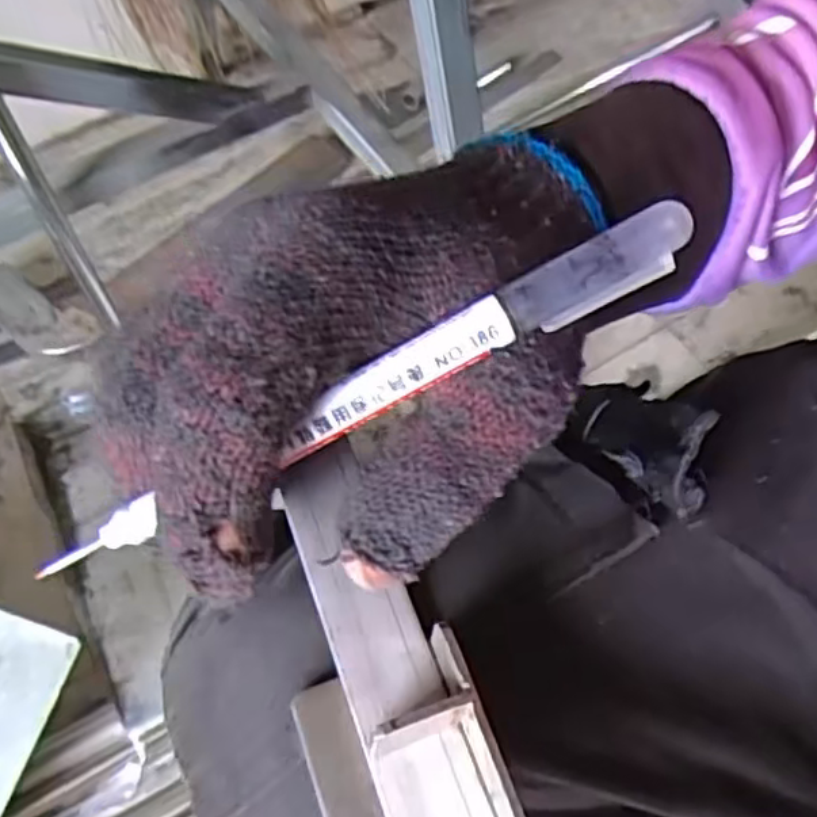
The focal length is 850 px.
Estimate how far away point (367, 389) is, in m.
0.19
